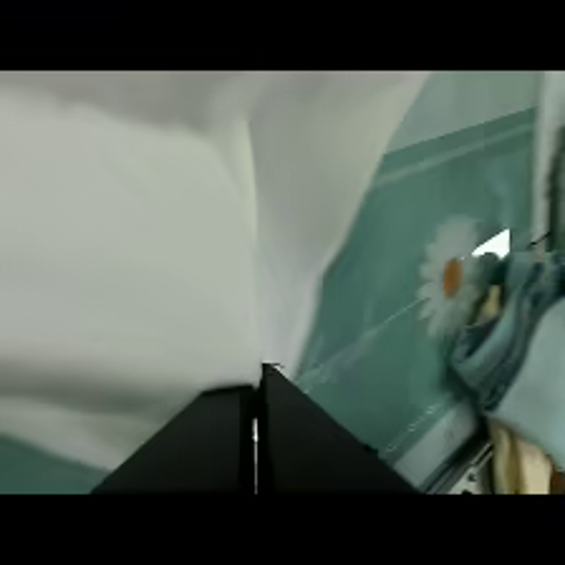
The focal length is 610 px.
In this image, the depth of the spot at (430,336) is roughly 21.5 in.
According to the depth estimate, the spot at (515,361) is 23.1 in from the camera.
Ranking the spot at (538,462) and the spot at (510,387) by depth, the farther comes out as the spot at (538,462).
